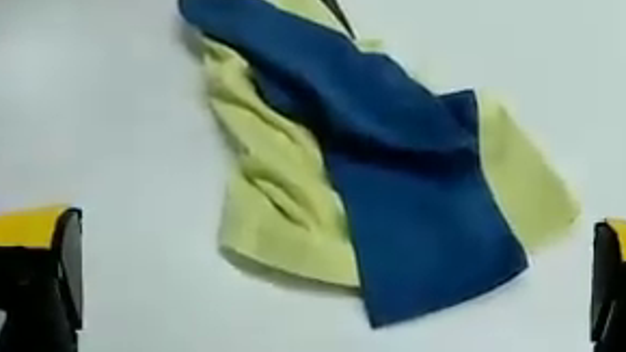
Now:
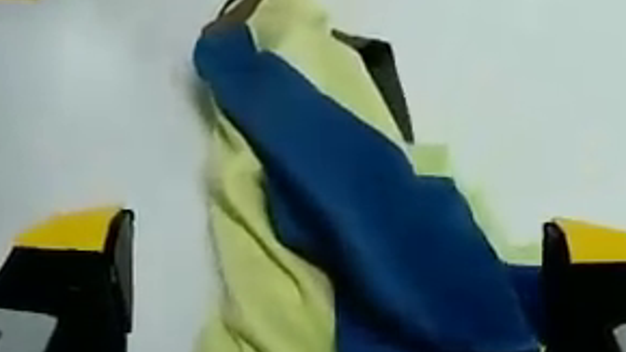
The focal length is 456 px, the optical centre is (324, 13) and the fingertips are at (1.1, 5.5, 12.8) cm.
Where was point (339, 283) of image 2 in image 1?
[321, 130]
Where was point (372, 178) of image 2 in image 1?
[331, 57]
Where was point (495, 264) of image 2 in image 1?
[430, 96]
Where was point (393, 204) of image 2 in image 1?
[349, 69]
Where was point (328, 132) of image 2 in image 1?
[293, 33]
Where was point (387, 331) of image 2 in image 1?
[362, 150]
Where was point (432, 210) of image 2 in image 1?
[377, 70]
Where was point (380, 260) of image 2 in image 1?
[349, 104]
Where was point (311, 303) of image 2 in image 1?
[303, 147]
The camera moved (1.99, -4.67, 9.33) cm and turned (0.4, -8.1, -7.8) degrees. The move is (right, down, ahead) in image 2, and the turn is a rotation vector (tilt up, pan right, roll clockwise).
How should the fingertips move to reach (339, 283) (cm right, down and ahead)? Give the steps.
In image 1: (321, 130)
Lens distortion: too large to triangulate
Depth by eye: about 18.0 cm
Right of the camera: about 0.7 cm
Down from the camera: about 12.2 cm
Offset = (right, down, depth) - fingertips = (0.7, 12.2, 18.0) - (1.1, 5.5, 12.8) = (-0.4, 6.7, 5.2) cm
Would the fingertips close on that exact spot? no
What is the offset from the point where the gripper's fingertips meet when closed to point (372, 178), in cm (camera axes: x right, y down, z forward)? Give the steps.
In image 1: (331, 57)
Lens distortion: too large to triangulate
Depth by eye: about 21.1 cm
Right of the camera: about 2.3 cm
Down from the camera: about 8.0 cm
Offset = (right, down, depth) - fingertips = (2.3, 8.0, 21.1) - (1.1, 5.5, 12.8) = (1.2, 2.5, 8.3) cm
Would the fingertips close on that exact spot? no
